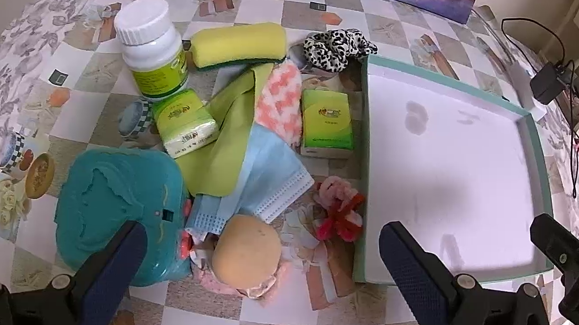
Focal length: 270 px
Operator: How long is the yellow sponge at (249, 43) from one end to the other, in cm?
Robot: close to 9.4 centimetres
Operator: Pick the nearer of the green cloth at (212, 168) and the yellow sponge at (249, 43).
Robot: The green cloth sits closer.
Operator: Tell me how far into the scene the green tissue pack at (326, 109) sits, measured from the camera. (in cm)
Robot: About 24.7 centimetres from the camera.
